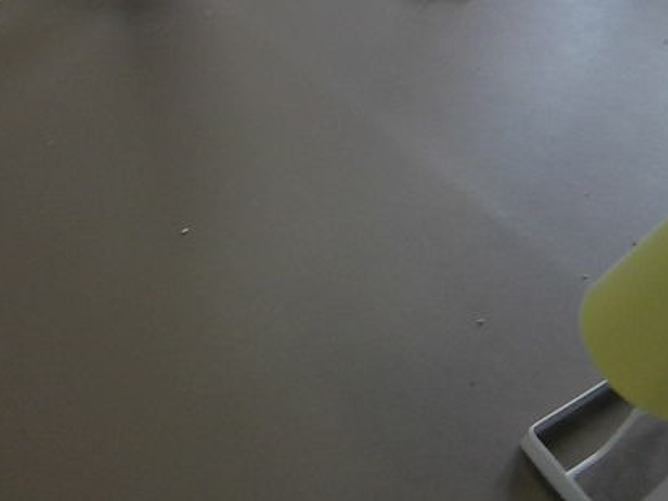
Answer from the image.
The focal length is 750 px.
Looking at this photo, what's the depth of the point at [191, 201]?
Looks like 46.6 cm.
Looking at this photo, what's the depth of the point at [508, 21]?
Looks like 63.6 cm.
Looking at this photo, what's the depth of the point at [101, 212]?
Looks like 45.1 cm.
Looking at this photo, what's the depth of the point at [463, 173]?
Looks like 50.8 cm.
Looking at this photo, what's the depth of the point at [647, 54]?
Looks like 62.4 cm.
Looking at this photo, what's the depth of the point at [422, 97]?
Looks like 55.8 cm.
